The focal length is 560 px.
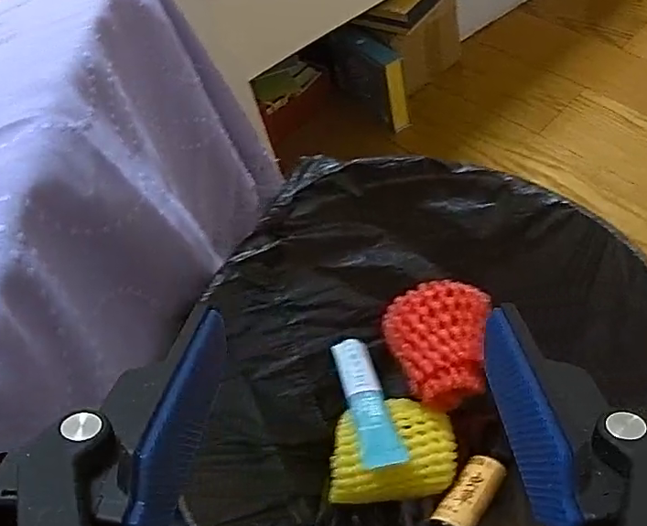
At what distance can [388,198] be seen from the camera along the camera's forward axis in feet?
1.137

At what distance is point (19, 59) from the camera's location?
0.284m

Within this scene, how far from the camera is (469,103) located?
1.066 metres

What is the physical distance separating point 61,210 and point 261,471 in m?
0.170

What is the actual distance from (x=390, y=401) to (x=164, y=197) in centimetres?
17.3

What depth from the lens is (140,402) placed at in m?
0.086

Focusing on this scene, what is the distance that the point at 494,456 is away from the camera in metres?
0.302

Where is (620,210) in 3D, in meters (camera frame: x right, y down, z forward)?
(0.489, -0.074, 0.842)

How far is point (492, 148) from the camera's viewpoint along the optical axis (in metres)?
0.984

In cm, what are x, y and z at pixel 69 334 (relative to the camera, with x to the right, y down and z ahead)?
(-10.2, 3.1, 21.1)

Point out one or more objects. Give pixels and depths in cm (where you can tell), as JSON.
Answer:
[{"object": "red foam net sleeve", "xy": [436, 338]}, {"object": "black-lined round trash bin", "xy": [539, 209], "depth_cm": 31.1}]

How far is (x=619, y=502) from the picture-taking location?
0.064 m

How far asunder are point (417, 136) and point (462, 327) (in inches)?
31.21

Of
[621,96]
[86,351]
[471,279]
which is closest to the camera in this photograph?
[86,351]

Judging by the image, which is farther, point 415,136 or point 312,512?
point 415,136

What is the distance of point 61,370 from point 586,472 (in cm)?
18.8

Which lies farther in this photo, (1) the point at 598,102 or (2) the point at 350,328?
(1) the point at 598,102

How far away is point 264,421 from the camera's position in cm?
31.6
